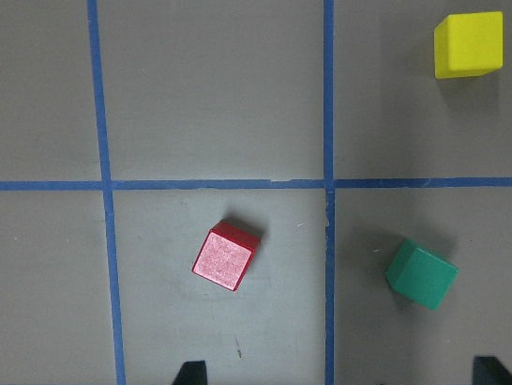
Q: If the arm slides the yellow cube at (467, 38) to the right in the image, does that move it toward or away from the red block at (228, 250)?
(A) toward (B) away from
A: B
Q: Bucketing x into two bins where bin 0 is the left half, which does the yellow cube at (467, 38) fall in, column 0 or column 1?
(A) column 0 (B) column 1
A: B
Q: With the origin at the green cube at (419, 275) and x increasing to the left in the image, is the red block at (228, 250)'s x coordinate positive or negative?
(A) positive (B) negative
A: A
